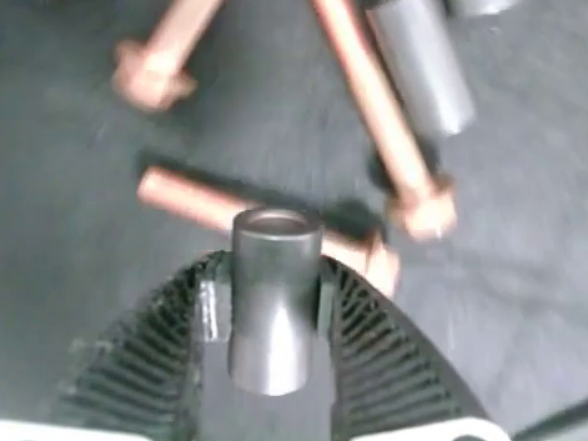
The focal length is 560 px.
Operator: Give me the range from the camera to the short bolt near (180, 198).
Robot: approx. 0.166 meters
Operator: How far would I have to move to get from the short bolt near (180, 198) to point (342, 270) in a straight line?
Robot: approx. 0.062 meters
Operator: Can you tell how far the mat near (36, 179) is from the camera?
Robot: approx. 0.177 meters
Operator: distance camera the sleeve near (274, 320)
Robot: approx. 0.119 meters
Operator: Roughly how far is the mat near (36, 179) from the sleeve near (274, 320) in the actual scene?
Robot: approx. 0.101 meters
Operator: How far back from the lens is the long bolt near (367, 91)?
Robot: approx. 0.148 meters
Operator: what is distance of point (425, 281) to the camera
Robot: approx. 0.186 meters
